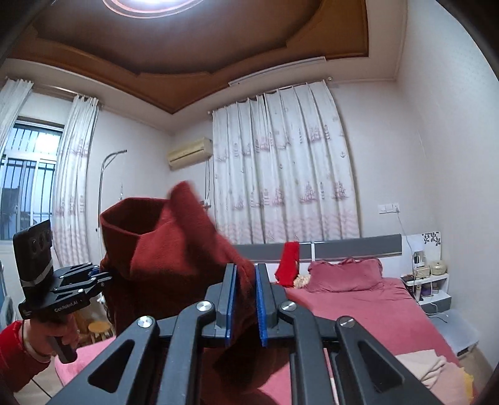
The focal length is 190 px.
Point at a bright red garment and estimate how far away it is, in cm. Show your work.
Pixel: (288, 263)
Edges: (279, 260), (299, 266)
Span in the image = sqrt((299 - 279)**2 + (266 - 260)**2) = 21 px
True span ~ 19.7 cm
Depth = focal length * true span / span in the image = 190 * 19.7 / 21 = 178.2 cm
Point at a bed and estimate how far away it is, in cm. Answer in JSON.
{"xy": [359, 308], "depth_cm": 93.5}
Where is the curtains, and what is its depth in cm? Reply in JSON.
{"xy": [281, 168], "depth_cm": 185.7}
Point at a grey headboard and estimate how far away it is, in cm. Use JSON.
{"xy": [359, 245], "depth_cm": 151.4}
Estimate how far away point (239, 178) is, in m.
2.068
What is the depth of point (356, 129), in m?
1.531
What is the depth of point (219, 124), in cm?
220.3
